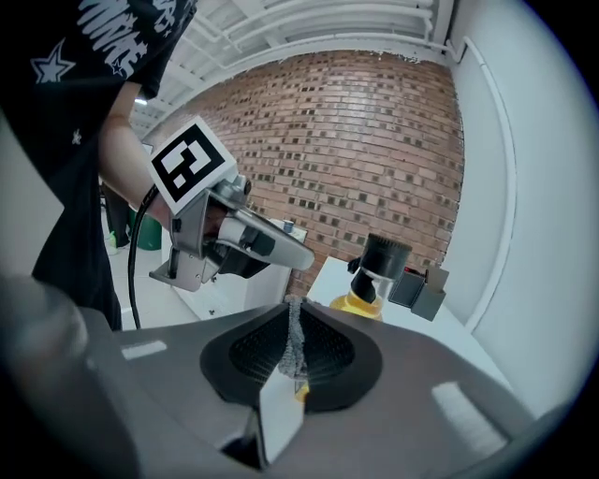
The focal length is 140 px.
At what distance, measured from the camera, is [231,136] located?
1.078 m

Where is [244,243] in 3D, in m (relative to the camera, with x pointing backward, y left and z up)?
(-0.125, 0.048, -0.008)

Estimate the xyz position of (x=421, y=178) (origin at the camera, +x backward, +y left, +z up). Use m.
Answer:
(-0.586, -0.671, 0.309)

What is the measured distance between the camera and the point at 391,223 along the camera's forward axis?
67.8 centimetres

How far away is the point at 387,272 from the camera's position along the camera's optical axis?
0.081m

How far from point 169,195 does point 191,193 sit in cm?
1.9

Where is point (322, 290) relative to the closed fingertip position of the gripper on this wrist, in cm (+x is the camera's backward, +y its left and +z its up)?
(-29.0, -8.0, -11.0)

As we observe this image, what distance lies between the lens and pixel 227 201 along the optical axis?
0.108 m

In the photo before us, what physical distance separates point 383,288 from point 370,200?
2.464 ft

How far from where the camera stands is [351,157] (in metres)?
0.727

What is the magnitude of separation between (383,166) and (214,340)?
905mm

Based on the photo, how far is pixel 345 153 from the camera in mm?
736

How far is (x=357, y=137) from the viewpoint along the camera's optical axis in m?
0.696

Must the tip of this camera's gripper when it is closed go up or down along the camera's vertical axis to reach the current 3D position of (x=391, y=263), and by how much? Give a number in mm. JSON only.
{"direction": "up", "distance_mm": 35}

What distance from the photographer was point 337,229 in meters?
0.799

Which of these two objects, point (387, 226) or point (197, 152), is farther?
point (387, 226)

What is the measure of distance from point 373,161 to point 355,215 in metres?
0.329

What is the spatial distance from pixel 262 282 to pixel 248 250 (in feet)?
1.828

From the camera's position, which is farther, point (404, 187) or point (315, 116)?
point (315, 116)

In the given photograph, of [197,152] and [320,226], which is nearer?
[197,152]

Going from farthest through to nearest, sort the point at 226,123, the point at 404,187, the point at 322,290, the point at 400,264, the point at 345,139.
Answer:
1. the point at 226,123
2. the point at 345,139
3. the point at 404,187
4. the point at 322,290
5. the point at 400,264

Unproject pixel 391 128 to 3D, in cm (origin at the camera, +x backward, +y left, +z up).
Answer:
(-61.2, -54.7, 62.1)

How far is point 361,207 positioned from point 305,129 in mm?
635

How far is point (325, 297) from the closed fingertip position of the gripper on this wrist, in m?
0.289

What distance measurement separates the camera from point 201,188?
0.299ft

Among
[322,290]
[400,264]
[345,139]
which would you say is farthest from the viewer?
[345,139]

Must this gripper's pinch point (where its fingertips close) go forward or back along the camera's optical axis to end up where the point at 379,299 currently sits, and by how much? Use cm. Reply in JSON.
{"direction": "back", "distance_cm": 2.1}
